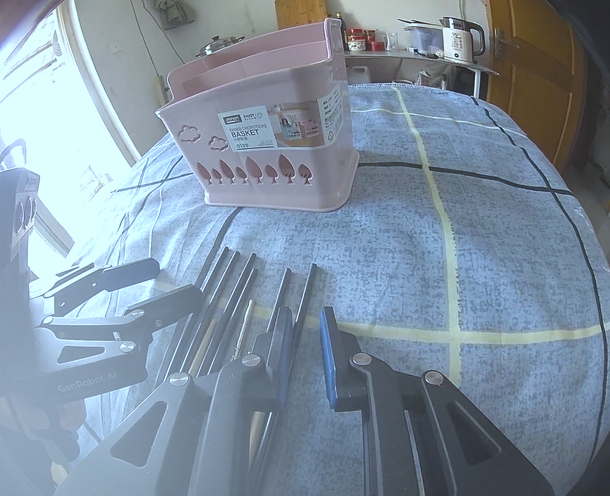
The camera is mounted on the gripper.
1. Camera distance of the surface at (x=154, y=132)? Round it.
It's 42 in away.
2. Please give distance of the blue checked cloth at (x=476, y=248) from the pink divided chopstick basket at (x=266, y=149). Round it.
About 6 in, straight-line.
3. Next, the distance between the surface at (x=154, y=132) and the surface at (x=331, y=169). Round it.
They're about 57 in apart.
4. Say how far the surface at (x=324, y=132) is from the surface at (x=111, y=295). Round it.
I'd say 9 in.
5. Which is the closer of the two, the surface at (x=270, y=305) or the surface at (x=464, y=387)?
Pretty sure it's the surface at (x=464, y=387).
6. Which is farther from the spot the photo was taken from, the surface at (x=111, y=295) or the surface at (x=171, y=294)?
The surface at (x=111, y=295) is the farther one.
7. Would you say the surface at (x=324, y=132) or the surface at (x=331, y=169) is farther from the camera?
I'd go with the surface at (x=331, y=169).
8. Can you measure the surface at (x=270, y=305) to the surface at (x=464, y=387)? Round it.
5 in or so.
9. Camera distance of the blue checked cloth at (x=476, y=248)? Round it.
Looks like 5 in.
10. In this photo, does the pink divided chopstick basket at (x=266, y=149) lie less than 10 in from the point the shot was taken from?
Yes.
